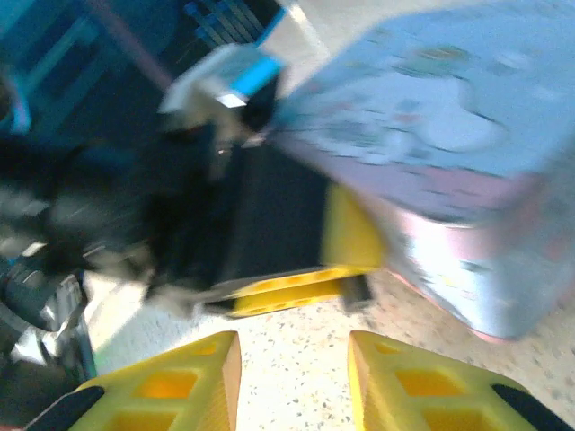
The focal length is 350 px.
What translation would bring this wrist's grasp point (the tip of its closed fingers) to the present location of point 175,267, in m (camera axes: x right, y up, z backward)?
(-0.039, 0.018, -0.025)

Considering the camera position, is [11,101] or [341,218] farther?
[11,101]

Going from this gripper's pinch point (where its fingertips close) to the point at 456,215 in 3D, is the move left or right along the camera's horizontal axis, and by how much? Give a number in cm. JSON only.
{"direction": "right", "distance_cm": 4.6}

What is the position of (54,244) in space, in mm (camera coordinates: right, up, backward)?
(-88, -10, -131)

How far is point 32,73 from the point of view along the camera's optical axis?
21.95 inches

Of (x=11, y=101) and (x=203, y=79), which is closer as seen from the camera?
(x=203, y=79)

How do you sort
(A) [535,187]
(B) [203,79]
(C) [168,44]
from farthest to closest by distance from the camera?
(C) [168,44] > (B) [203,79] > (A) [535,187]

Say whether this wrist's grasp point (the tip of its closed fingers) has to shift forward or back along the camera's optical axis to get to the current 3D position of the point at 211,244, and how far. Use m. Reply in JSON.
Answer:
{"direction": "forward", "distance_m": 0.030}

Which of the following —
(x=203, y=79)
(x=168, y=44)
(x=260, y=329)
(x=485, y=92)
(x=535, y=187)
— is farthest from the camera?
(x=168, y=44)

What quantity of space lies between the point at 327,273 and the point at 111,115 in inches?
24.98

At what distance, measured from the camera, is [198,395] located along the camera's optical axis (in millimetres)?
62

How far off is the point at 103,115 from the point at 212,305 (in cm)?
59.7

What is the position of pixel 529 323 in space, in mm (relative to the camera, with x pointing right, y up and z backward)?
(92, -40, -134)

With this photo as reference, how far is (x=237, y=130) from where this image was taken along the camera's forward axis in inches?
6.85

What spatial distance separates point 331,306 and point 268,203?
12.3cm

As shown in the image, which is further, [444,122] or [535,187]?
[444,122]

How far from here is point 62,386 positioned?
0.361m

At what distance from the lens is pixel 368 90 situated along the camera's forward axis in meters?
0.174

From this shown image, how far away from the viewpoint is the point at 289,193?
129 mm

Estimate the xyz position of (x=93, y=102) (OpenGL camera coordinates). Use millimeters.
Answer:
(-343, 205, -614)

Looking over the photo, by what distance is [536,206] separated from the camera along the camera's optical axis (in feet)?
0.329

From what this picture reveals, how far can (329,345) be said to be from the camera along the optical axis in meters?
0.212

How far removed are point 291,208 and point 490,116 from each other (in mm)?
74

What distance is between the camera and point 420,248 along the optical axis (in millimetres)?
125

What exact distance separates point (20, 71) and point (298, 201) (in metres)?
0.640

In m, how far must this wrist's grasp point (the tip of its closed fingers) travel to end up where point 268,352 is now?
0.157

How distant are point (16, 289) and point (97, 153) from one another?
60 millimetres
